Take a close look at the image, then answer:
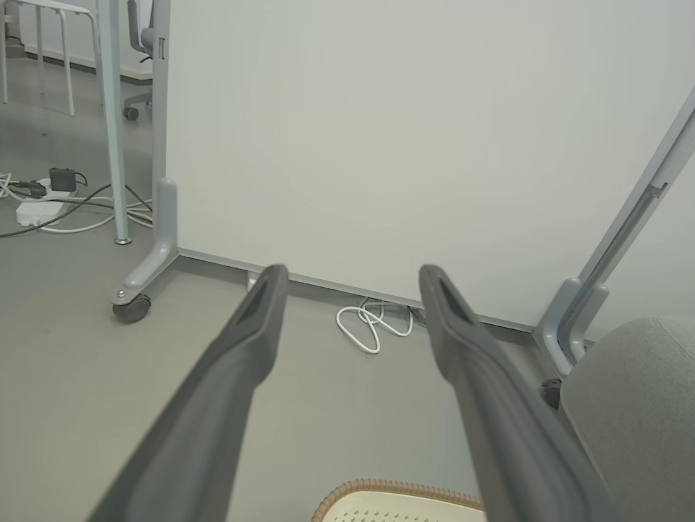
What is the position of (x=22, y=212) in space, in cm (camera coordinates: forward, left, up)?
(91.2, 83.1, 12.5)

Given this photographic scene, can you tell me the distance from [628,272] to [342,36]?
2.656 ft

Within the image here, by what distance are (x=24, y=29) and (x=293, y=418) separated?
3.061 m

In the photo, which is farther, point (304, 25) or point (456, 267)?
point (456, 267)

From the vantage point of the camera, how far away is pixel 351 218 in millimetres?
771

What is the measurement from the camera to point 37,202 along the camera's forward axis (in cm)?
95.9

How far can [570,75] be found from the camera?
0.599 m

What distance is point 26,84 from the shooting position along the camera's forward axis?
6.367 ft

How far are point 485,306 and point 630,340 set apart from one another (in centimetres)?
35.0

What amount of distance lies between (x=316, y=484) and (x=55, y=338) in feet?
1.733

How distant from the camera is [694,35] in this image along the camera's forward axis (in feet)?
1.788

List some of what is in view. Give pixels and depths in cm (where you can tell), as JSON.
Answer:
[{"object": "power strip", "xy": [33, 212], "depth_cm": 92.7}, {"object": "cream basket", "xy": [403, 504]}]

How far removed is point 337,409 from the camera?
653 mm

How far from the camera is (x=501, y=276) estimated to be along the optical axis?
2.689 ft

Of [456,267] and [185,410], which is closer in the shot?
[185,410]

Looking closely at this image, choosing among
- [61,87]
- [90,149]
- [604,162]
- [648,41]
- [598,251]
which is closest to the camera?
[648,41]

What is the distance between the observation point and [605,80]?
1.956 ft

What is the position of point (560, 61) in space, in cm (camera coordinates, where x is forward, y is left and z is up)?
(58.8, -37.8, 35.5)
